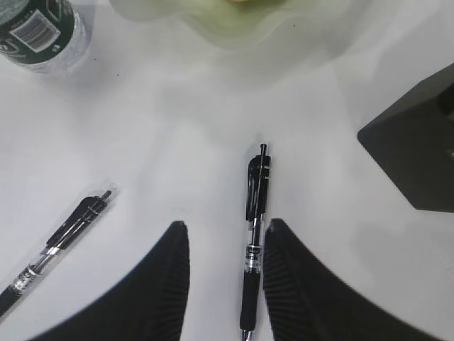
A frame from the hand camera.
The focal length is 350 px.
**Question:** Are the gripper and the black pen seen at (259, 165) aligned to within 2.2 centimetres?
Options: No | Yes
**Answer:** No

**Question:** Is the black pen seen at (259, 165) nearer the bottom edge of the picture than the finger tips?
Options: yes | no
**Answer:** no

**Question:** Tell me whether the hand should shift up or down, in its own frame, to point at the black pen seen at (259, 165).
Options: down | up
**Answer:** down

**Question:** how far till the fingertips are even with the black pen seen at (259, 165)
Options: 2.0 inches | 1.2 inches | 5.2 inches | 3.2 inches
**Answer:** 5.2 inches

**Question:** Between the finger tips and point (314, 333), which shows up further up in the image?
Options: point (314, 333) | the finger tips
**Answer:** the finger tips

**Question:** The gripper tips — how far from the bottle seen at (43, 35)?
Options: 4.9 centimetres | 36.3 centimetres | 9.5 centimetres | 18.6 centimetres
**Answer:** 18.6 centimetres

